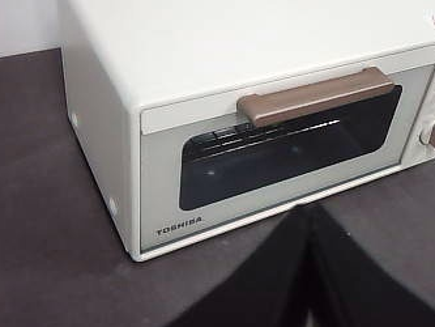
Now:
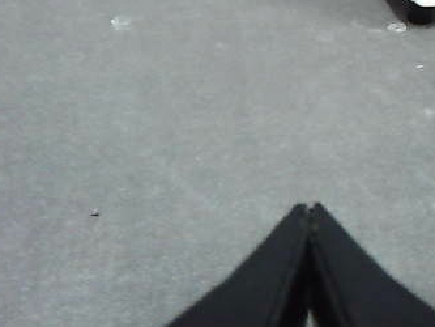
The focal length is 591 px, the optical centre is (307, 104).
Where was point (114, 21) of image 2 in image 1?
out of view
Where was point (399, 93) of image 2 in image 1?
out of view
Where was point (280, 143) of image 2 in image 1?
out of view
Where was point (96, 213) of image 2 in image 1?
out of view
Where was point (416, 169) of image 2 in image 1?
out of view
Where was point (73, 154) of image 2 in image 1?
out of view
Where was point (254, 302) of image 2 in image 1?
on the gripper
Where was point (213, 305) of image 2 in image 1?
on the gripper
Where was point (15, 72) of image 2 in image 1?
out of view
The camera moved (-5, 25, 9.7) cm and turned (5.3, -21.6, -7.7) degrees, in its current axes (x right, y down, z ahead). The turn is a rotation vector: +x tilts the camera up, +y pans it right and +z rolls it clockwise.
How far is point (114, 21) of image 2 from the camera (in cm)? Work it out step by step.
Match in image 1: out of view, so can't triangulate
Depth by eye ≈ 44.3 cm
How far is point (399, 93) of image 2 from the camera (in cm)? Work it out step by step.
Match in image 1: out of view, so can't triangulate
Depth by eye ≈ 38.6 cm
